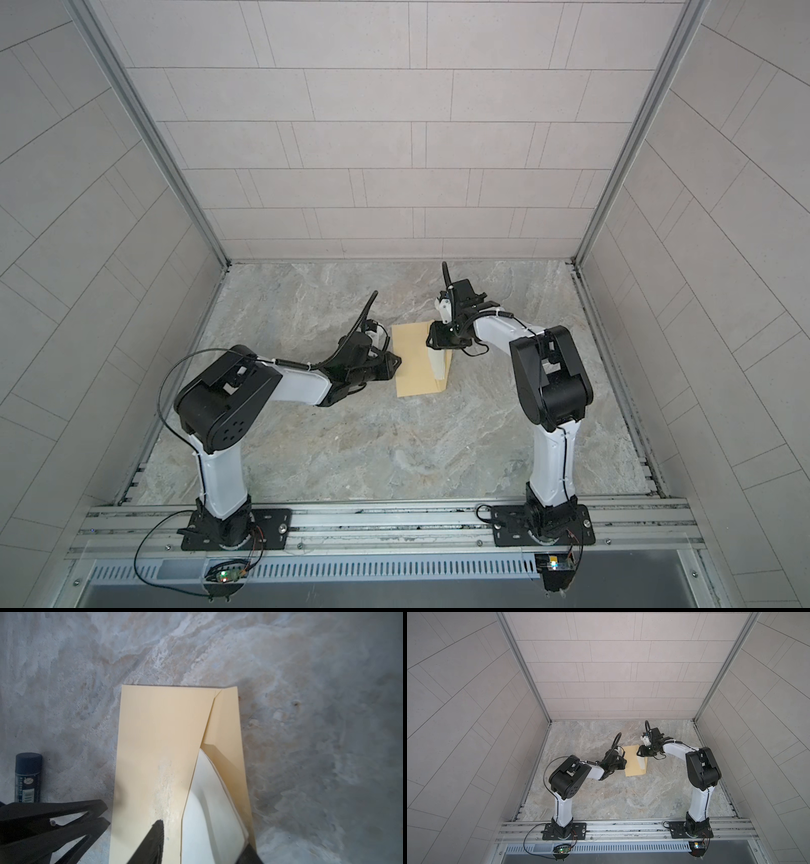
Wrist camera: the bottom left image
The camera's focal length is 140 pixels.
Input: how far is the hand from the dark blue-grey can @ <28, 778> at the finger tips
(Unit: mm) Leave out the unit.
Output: 274
